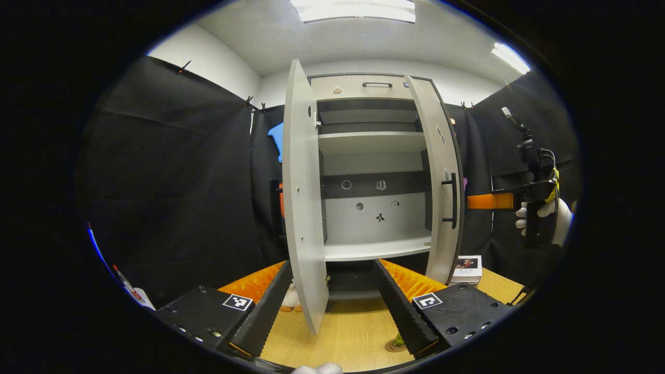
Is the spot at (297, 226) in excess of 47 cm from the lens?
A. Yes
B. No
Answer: B.
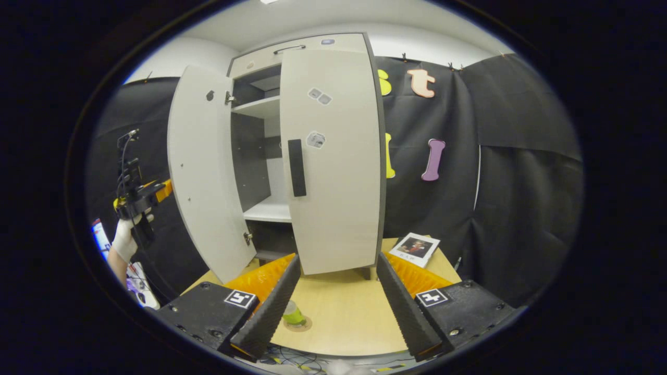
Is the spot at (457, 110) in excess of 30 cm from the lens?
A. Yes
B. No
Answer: A.
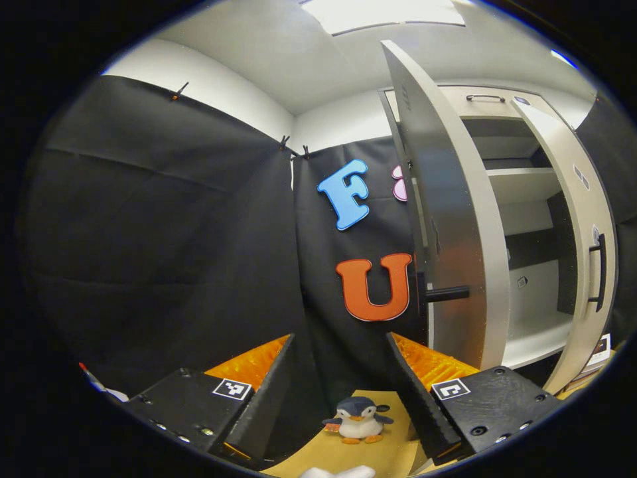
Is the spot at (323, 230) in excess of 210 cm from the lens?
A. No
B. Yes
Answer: A.
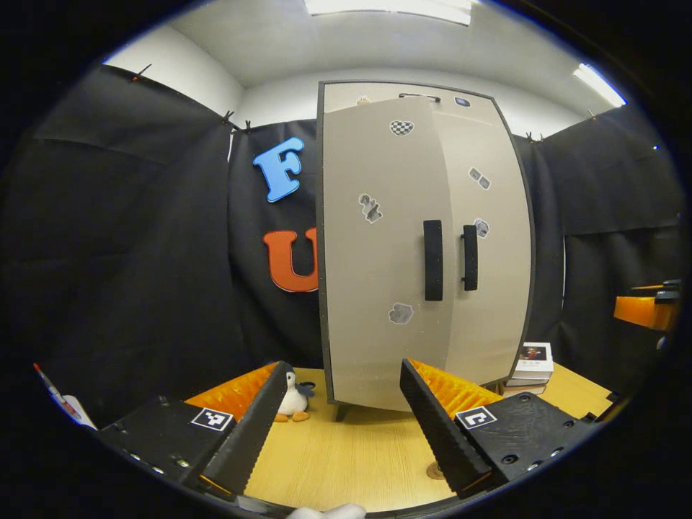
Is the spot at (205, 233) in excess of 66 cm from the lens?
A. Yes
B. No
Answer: A.
